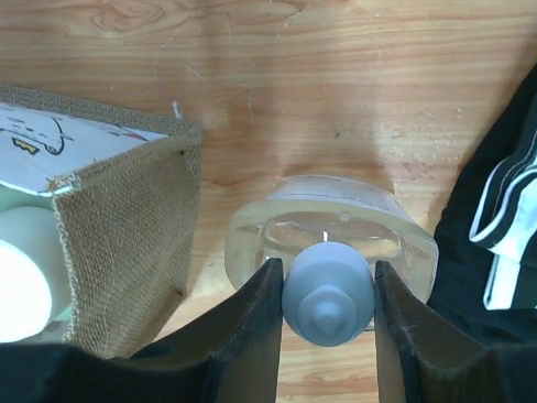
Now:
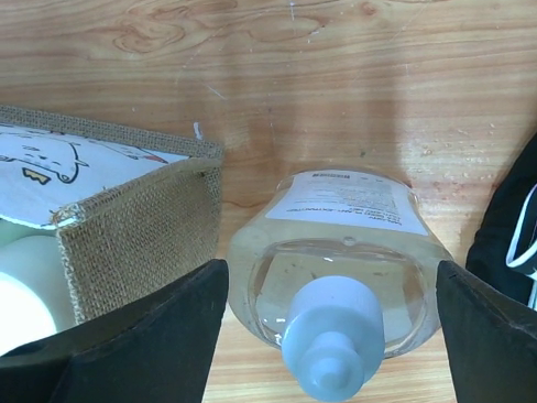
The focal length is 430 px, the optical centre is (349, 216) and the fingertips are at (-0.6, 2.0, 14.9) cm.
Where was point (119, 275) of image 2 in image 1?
[108, 243]
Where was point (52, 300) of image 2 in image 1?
[46, 265]
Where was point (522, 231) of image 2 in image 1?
[484, 209]
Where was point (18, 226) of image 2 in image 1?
[14, 192]
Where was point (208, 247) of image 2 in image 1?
[188, 222]
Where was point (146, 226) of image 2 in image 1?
[131, 199]
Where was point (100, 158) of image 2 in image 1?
[83, 133]
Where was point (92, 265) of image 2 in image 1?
[84, 232]
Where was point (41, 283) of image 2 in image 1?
[35, 249]
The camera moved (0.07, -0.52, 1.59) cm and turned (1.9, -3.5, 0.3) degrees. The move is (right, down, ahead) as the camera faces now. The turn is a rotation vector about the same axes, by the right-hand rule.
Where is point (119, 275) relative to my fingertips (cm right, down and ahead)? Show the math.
Match in image 1: (108, 243)
Lens distortion: small
With the camera's turn undone = (108, 243) rotated by (-1.9, 3.5, -0.3) degrees = (141, 257)
Parallax in x = 141 − 119 = 22 px
Pixels from centre = 141 − 349 = -208 px
Depth = (focal length × move right − pixels from centre × move ahead) ÷ parallax = (430 × 0.07 − (-208) × 1.59) ÷ 22 = (30.1 − (-330.72)) ÷ 22 = 360.82 ÷ 22 = 16.4 cm
Right of the camera = (x − centre x) × depth ÷ focal length = (119 − 349) × 16.4 ÷ 430 = -8.8 cm
Down from the camera = (y − centre y) × depth ÷ focal length = (275 − 216) × 16.4 ÷ 430 = 2.3 cm
From the fingertips = (right, down, depth) − fingertips = (-8.8, 2.3, 16.4) − (-0.6, 2.0, 14.9) = (-8.2, 0.3, 1.5) cm
Between the fingers? no
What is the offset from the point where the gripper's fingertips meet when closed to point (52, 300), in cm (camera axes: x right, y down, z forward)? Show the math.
Match in image 1: (46, 265)
Lens distortion: small
With the camera's turn undone = (46, 265) rotated by (-1.9, 3.5, -0.3) degrees = (83, 279)
Parallax in x = 83 − 52 = 31 px
Pixels from centre = 83 − 349 = -266 px
Depth = (focal length × move right − pixels from centre × move ahead) ÷ parallax = (430 × 0.07 − (-266) × 1.59) ÷ 31 = (30.1 − (-422.94)) ÷ 31 = 453.04 ÷ 31 = 14.6 cm
Right of the camera = (x − centre x) × depth ÷ focal length = (52 − 349) × 14.6 ÷ 430 = -10.1 cm
Down from the camera = (y − centre y) × depth ÷ focal length = (300 − 216) × 14.6 ÷ 430 = 2.9 cm
From the fingertips = (right, down, depth) − fingertips = (-10.1, 2.9, 14.6) − (-0.6, 2.0, 14.9) = (-9.5, 0.9, -0.3) cm
Between the fingers? no
